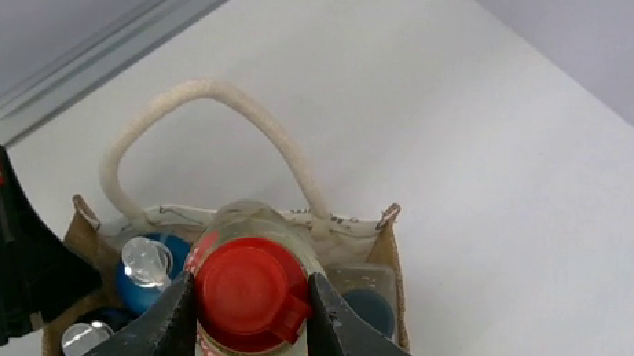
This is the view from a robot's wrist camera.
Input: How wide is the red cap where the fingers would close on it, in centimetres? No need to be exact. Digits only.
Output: 3
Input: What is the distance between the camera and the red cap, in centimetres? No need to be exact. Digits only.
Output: 13
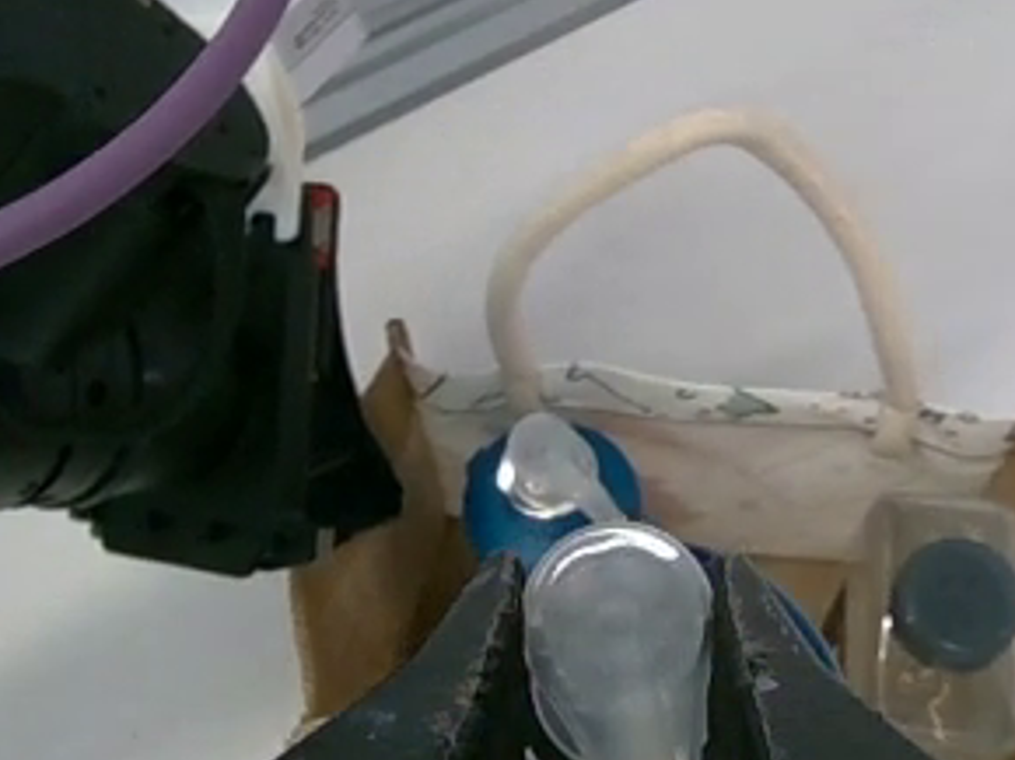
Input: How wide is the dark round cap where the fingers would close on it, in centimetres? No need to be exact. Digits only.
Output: 4
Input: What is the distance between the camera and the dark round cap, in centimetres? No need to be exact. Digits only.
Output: 37
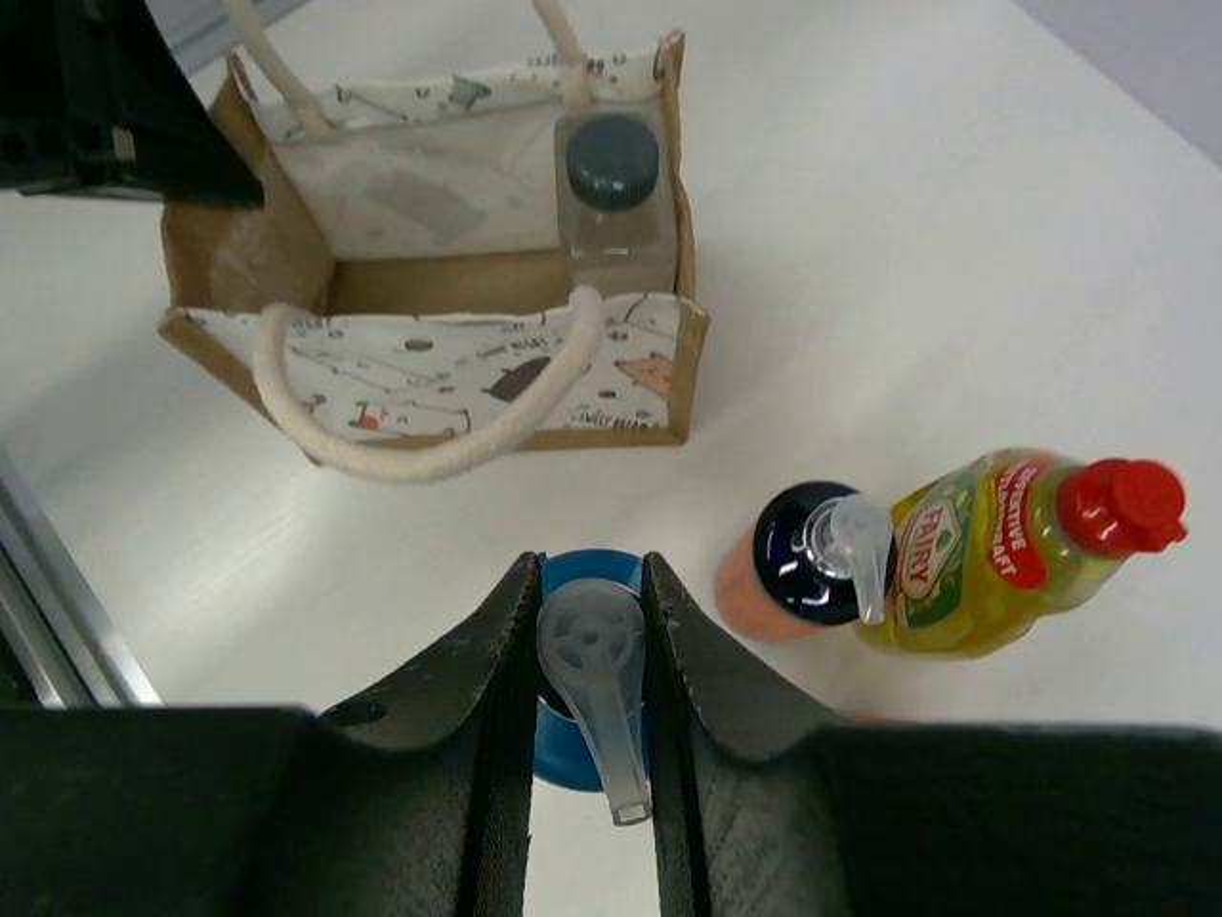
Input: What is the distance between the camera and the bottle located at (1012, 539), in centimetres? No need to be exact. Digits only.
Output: 25
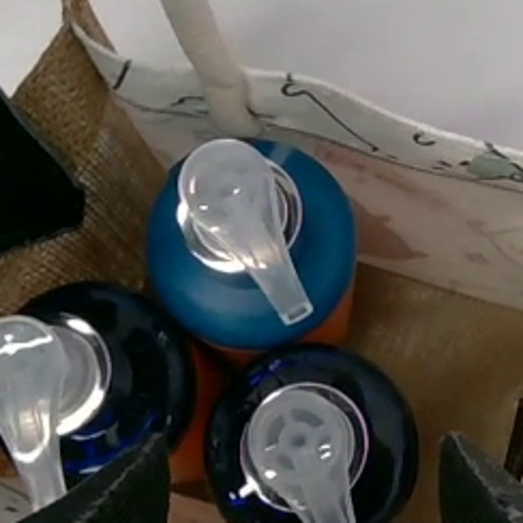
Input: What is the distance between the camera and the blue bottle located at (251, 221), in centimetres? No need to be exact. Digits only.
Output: 17
